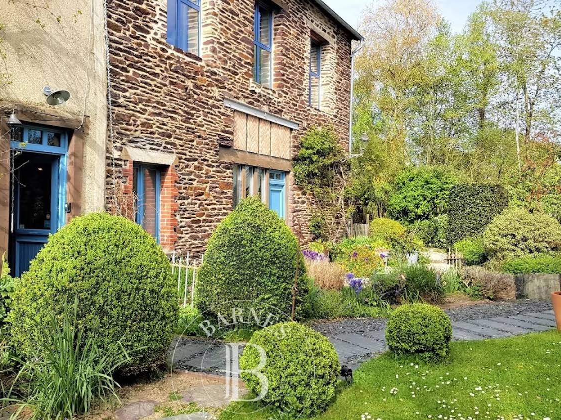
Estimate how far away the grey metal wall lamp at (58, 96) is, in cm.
630.5
